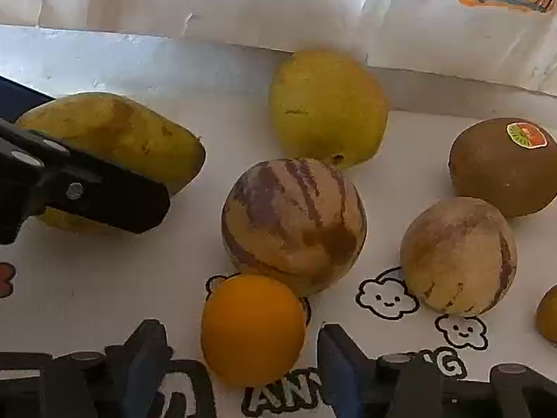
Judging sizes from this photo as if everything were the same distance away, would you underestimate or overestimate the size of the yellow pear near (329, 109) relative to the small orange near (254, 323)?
Underestimate.
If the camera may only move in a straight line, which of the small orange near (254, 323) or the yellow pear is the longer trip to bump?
The yellow pear.
